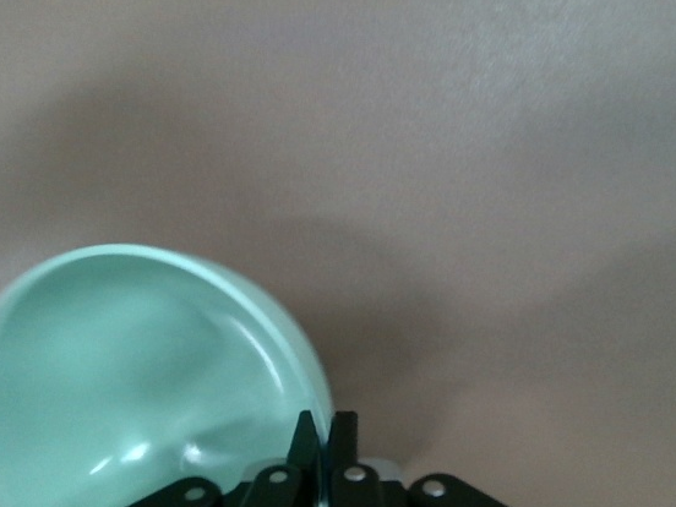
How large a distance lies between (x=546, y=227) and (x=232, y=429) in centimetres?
15.4

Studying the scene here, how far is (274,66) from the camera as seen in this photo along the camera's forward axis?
20.3cm

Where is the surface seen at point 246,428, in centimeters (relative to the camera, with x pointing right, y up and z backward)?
(-3.6, -6.9, -18.9)

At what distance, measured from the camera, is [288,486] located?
0.11 m

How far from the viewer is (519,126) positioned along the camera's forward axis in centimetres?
19.3

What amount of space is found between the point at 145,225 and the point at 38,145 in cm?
6.0

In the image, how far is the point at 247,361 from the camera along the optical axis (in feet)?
0.61

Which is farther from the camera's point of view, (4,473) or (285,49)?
(285,49)

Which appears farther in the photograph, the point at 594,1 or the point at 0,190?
the point at 0,190

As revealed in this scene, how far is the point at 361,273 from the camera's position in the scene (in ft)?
0.68

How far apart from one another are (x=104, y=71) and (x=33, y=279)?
0.336 ft

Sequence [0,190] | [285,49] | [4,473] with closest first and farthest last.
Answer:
[4,473], [285,49], [0,190]

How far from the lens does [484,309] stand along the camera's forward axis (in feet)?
0.66

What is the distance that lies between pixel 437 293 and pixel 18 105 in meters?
0.20

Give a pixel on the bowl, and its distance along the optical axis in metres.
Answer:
[138, 394], 0.188 metres

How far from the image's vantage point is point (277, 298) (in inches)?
8.33

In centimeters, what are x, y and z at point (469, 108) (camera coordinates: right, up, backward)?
(5.5, 6.0, -19.5)

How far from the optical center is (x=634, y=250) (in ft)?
0.63
